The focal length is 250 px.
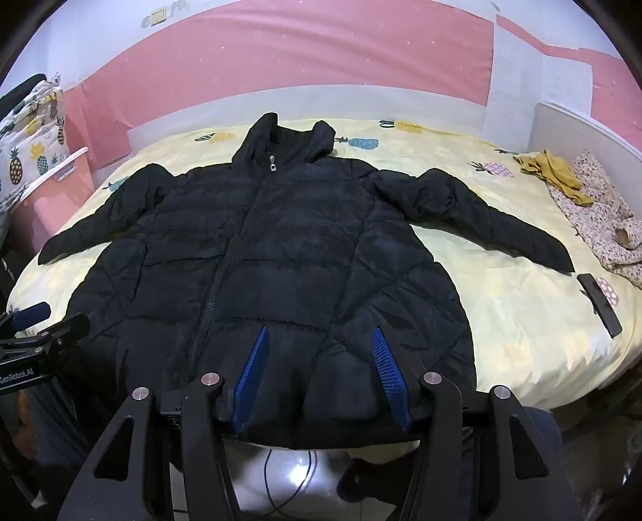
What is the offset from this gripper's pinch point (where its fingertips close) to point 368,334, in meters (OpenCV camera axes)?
(0.038, 0.015, 0.057)

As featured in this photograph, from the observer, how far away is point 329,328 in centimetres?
19.8

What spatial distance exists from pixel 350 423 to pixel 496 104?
4.199 ft

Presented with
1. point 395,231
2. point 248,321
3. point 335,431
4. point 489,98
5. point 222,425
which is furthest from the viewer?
point 489,98

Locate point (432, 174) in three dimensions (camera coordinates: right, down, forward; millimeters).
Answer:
(197, -164, 372)

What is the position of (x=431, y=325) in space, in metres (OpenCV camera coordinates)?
(0.101, 0.051, 0.201)

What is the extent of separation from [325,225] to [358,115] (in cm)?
79.6

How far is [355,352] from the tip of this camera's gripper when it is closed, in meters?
0.059

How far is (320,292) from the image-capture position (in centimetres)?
23.5

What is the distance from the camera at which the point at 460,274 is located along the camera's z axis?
297 millimetres

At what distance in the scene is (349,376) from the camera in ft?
0.523

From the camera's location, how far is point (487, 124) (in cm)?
78.6

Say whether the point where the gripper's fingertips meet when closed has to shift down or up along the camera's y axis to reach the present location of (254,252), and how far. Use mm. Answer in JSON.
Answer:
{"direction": "up", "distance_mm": 56}

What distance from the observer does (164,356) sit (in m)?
0.181

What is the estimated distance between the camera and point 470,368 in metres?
0.168

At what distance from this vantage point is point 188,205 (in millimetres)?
378

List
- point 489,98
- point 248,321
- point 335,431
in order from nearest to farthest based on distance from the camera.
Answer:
point 335,431, point 248,321, point 489,98

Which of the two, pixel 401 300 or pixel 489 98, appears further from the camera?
pixel 489 98

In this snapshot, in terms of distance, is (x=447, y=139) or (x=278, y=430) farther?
(x=447, y=139)

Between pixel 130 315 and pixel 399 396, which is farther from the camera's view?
pixel 130 315

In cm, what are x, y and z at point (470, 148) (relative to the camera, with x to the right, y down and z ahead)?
(60.8, -48.4, 76.8)

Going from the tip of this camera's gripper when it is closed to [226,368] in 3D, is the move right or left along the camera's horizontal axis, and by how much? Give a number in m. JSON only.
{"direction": "left", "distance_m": 0.035}

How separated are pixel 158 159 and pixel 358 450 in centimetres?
102.2

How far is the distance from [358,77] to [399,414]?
1.054 m

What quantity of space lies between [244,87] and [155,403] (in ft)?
3.589

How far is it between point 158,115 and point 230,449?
1293mm

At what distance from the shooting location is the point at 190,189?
0.413m
